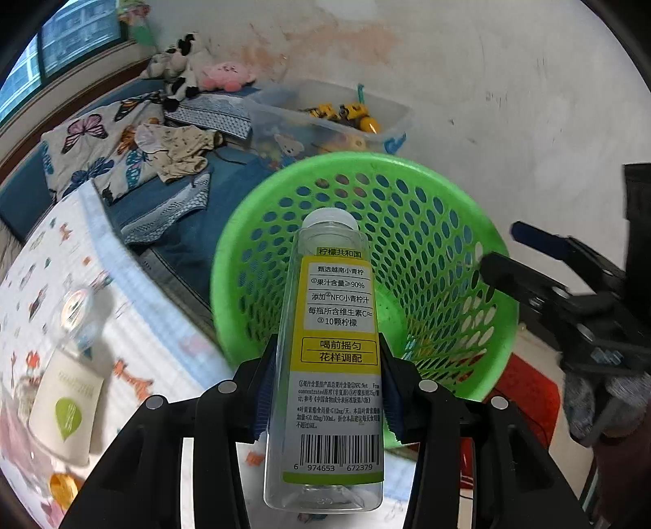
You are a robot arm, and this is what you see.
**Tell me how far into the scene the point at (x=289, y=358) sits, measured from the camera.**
It's 0.089 meters away.

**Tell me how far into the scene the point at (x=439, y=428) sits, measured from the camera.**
It's 0.057 meters away.

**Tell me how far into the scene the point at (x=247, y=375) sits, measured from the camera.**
It's 0.086 meters away.

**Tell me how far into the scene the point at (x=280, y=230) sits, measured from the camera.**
It's 0.264 meters away.

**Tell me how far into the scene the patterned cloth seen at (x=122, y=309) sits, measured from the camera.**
It's 0.176 meters away.

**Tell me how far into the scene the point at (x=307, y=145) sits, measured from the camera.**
It's 0.589 meters away.

